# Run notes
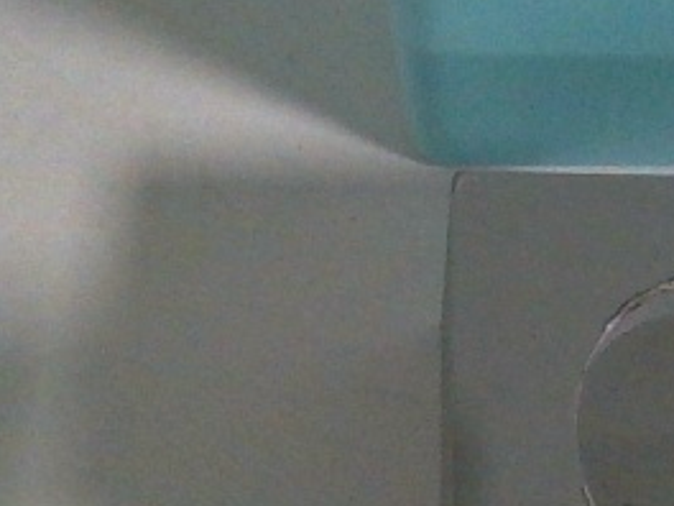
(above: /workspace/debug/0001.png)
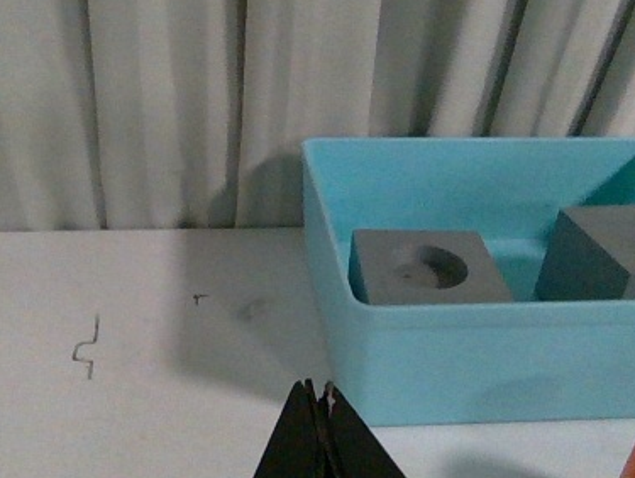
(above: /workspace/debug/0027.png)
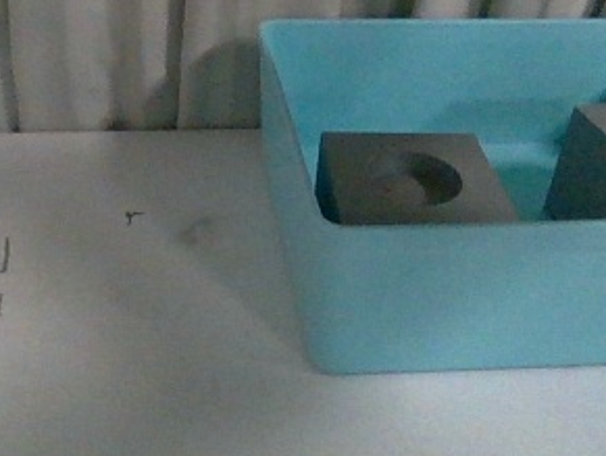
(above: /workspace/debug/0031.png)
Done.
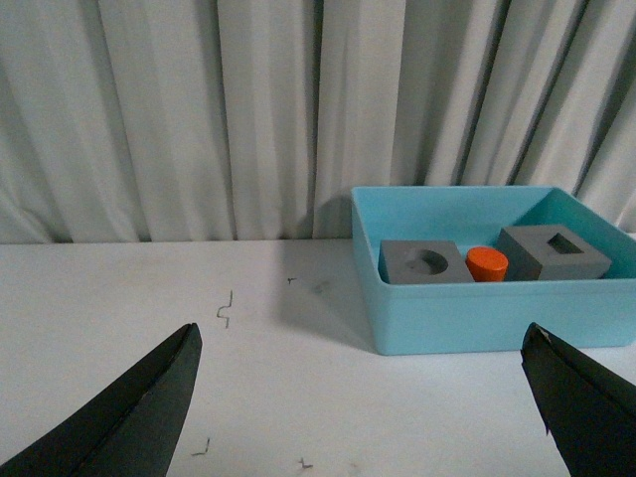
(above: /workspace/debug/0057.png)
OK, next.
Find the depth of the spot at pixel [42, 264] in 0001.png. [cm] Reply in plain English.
Its depth is about 26.0 centimeters.
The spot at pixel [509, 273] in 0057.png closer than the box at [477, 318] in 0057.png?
Nope.
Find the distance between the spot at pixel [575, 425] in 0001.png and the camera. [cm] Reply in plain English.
About 15.0 centimeters.
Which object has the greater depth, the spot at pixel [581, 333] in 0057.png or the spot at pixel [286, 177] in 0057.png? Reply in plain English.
The spot at pixel [286, 177] in 0057.png is more distant.
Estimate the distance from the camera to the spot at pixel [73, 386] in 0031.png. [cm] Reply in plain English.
Depth: 42.5 centimeters.
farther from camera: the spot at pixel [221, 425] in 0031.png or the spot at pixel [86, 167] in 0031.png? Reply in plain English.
The spot at pixel [86, 167] in 0031.png sits farther back.
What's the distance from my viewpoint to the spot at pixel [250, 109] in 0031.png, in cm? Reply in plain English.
Approximately 62.9 centimeters.
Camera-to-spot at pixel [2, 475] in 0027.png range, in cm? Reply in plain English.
That's 38.0 centimeters.
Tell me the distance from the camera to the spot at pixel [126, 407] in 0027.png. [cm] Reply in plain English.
Somewhere near 43.6 centimeters.
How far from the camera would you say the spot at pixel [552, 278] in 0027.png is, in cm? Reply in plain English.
54.9 centimeters or so.
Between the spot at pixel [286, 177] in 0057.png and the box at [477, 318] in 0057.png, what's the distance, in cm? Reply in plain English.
That's roughly 32.3 centimeters.
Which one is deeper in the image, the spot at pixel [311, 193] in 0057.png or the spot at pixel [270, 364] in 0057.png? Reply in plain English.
The spot at pixel [311, 193] in 0057.png is the more distant one.
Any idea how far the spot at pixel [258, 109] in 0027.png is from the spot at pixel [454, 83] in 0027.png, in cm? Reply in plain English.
About 16.6 centimeters, straight-line.
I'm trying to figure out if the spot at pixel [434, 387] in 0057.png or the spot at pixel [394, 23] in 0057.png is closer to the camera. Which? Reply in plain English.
The spot at pixel [434, 387] in 0057.png is nearer the lens.
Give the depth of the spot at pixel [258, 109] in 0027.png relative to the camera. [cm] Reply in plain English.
It's roughly 56.0 centimeters from the lens.
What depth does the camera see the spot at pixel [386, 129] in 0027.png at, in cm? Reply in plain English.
Close to 61.0 centimeters.
